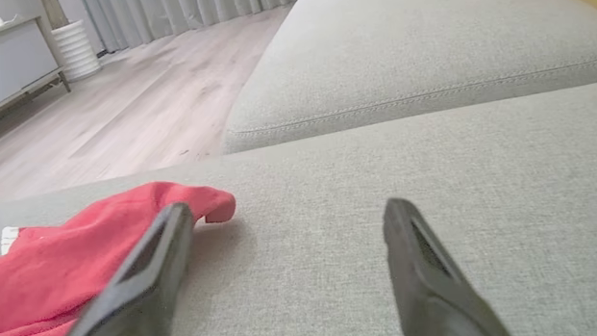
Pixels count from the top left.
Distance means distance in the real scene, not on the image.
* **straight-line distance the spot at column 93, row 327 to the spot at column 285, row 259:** 8 inches
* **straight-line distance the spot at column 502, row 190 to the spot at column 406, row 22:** 21 inches
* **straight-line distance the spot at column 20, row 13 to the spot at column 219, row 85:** 75 inches
